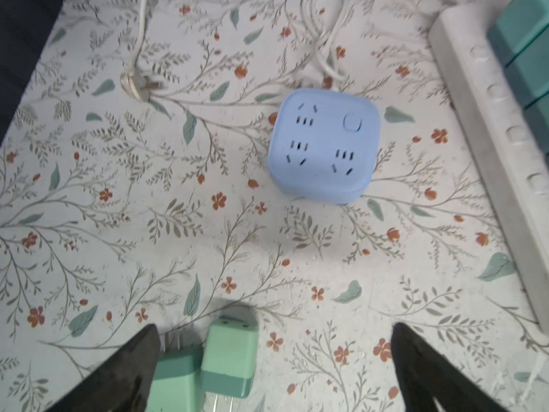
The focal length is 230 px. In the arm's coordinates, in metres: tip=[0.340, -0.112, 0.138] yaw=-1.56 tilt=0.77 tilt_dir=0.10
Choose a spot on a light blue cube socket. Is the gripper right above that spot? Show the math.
Light blue cube socket: at (323, 145)
Spot straight below the gripper: (284, 306)
Error right in the picture ≈ 0.039 m
Error up in the picture ≈ 0.133 m
Picture right, in the arm's axes = (cos(yaw), sin(yaw)) = (cos(-1.56), sin(-1.56)) = (0.011, -1.000)
Picture up, in the arm's axes = (-sin(yaw), cos(yaw)) = (1.000, 0.011)
Move = error right · picture right + error up · picture up = 0.039 · (0.011, -1.000) + 0.133 · (1.000, 0.011) = (0.133, -0.038) m
New position = tip + move = (0.340, -0.112) + (0.133, -0.038) = (0.473, -0.150) m
Distance to move = √(0.133² + (-0.038)²) = 0.138 m
Lined up (within 0.02 m)? 0.138 ≥ 0.02, so no
